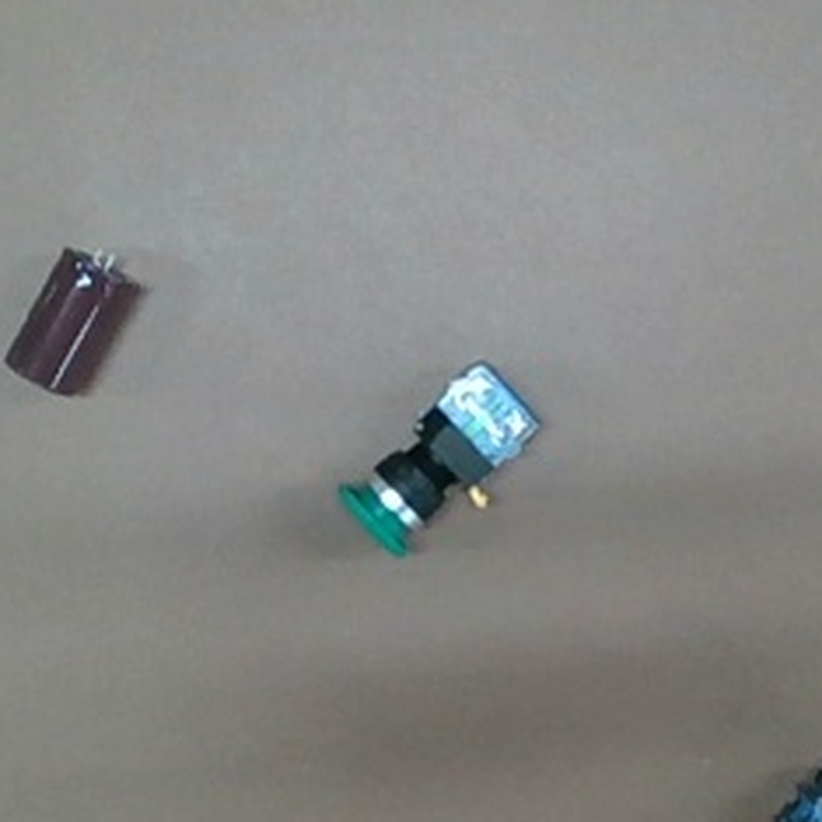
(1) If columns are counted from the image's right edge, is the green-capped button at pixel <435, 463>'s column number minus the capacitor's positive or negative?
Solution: negative
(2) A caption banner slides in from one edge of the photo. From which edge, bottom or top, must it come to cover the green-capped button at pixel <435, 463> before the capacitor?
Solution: bottom
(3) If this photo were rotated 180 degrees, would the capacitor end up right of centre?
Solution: yes
